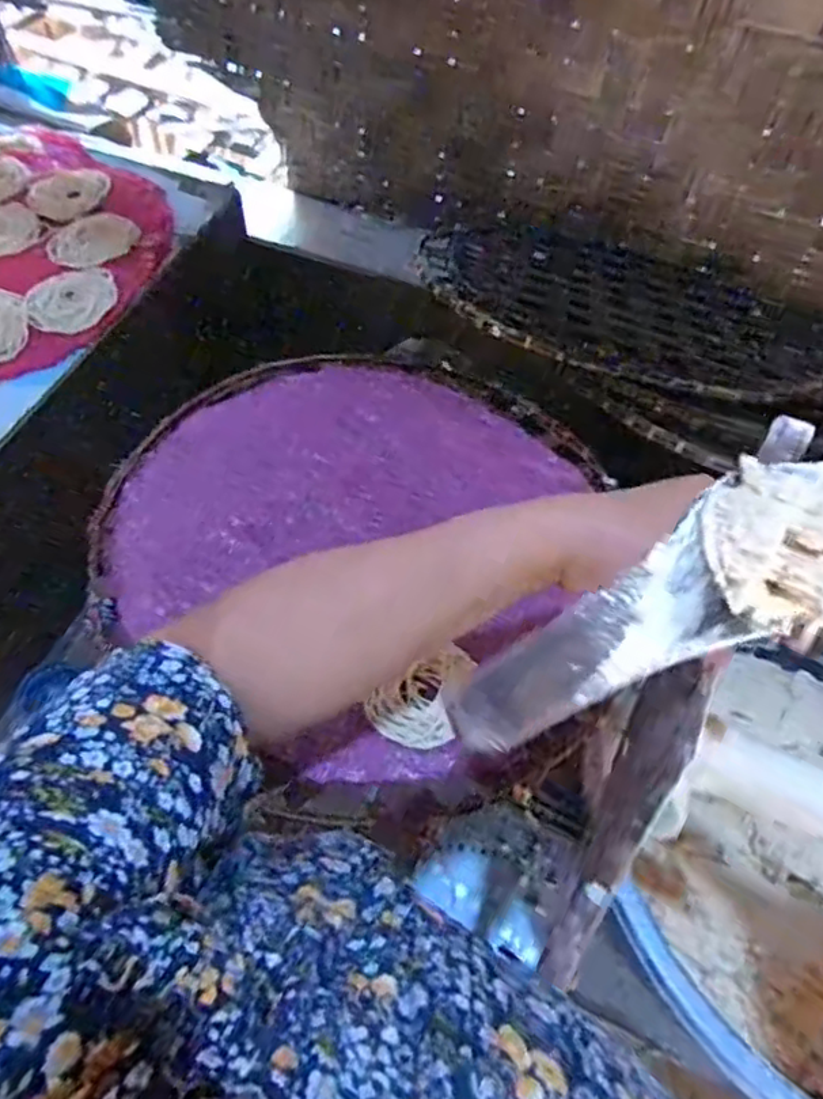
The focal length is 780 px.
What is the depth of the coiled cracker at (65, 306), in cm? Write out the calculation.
Opposite edges: (24, 299), (118, 299)
Real size ≈ 8.0 cm
Size in pixels = 118 - 24 = 94 px
Distance from the camera = focal length * real size / size in pixels = 780 * 8.0 / 94 = 66.4 cm
